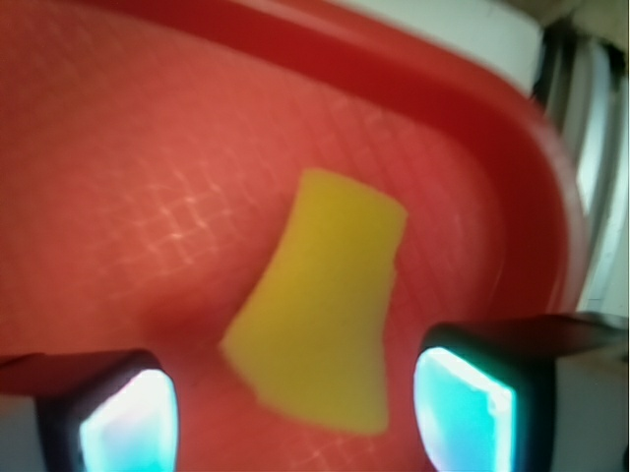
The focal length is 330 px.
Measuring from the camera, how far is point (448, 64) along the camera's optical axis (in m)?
0.093

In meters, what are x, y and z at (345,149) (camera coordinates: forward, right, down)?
(0.108, 0.015, -0.030)

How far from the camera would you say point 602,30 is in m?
0.107

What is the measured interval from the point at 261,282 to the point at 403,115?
0.073 m

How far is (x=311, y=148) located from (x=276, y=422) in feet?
0.297

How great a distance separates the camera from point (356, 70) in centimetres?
9.8

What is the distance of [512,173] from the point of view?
10.5cm

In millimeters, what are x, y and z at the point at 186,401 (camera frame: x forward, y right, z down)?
(101, -36, 51)

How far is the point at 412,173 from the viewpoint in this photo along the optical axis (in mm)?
110

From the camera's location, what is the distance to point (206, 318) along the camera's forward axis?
0.103 m

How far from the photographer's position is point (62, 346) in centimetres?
9.7

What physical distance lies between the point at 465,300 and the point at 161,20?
13.8 centimetres

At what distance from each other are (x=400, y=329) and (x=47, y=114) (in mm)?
135

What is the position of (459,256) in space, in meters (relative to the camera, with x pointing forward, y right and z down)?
(0.112, 0.056, 0.005)

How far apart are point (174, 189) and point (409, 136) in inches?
3.13

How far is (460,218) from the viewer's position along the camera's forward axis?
0.112 meters

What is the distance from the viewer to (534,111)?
0.095 meters

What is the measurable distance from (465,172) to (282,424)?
0.106m
